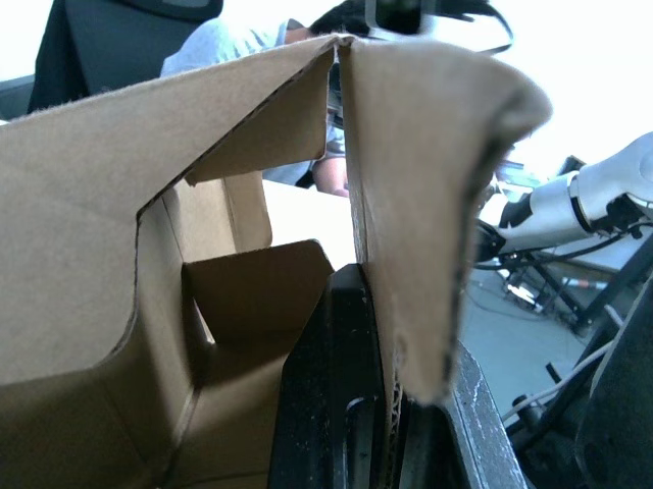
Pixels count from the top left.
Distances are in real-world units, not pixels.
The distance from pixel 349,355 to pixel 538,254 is 40.2 centimetres.
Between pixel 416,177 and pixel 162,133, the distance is 3.4 centimetres.
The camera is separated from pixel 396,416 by 6.0 centimetres.
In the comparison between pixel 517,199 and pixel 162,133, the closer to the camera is pixel 162,133.
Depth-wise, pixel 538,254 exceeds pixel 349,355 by 34.2 centimetres.
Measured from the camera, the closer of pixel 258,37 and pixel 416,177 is pixel 416,177.
